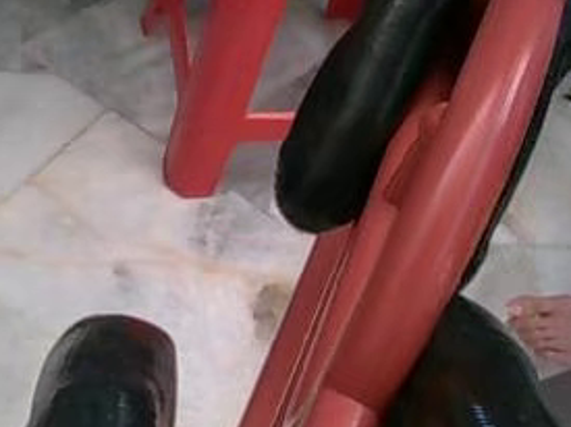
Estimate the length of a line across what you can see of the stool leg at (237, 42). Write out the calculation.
Actual span: about 6.8 cm
Endpoints: (204, 33), (266, 51)
Apparent span = sqrt((266 - 204)^2 + (51 - 33)^2) = 65 px
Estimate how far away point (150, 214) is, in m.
1.03
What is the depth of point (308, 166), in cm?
11.7
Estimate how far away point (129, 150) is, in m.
1.08
